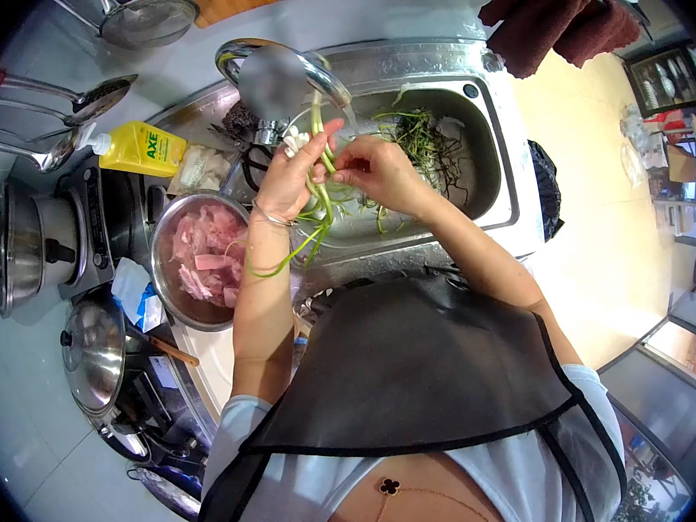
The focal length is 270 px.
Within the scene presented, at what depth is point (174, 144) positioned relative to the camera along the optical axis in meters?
0.427

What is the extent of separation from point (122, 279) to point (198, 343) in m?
0.287

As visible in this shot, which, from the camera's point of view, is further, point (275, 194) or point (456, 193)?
point (456, 193)

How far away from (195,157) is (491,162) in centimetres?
63.6

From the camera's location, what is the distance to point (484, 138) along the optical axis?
0.501 meters

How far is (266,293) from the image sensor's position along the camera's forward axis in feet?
1.007

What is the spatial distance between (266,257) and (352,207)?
1.268 ft

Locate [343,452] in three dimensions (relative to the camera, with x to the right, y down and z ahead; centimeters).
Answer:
(-0.4, 13.7, 15.6)

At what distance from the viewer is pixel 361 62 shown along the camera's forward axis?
44.4 centimetres

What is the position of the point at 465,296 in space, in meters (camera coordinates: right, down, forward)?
(0.142, 0.042, 0.299)

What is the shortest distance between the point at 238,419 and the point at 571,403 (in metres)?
0.292

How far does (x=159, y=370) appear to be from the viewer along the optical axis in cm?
55.6

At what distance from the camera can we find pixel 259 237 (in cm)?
29.6

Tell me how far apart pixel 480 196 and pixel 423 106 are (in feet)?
0.879

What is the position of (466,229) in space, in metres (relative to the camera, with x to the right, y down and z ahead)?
(0.129, -0.035, 0.270)

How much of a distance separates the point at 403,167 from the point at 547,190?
92.2 centimetres

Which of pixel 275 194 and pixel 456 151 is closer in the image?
pixel 275 194

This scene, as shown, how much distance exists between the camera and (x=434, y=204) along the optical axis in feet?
0.869

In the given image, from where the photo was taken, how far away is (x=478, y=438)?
139 mm

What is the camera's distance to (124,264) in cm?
47.6
